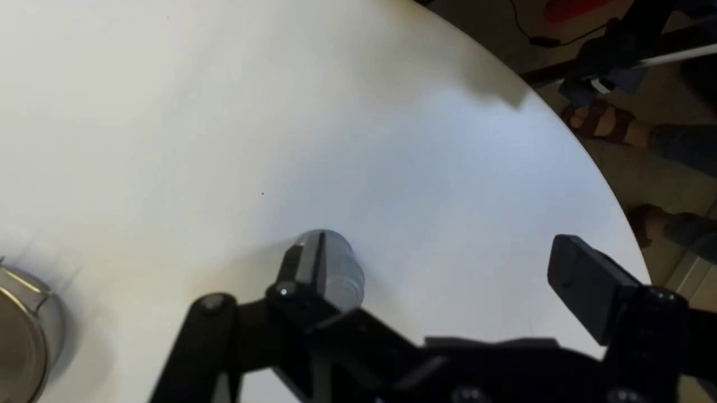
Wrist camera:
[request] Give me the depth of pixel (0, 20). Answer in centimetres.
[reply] Around 22.9 centimetres.
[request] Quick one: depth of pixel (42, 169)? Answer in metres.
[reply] Roughly 0.246 metres from the viewpoint.
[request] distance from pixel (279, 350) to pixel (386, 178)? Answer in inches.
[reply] Somewhere around 7.6 inches.
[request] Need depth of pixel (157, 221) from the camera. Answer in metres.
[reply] The camera is 0.265 metres from pixel (157, 221).
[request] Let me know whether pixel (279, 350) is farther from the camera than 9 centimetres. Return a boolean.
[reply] True
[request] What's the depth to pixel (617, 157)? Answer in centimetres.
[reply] Somewhere near 120.7 centimetres.
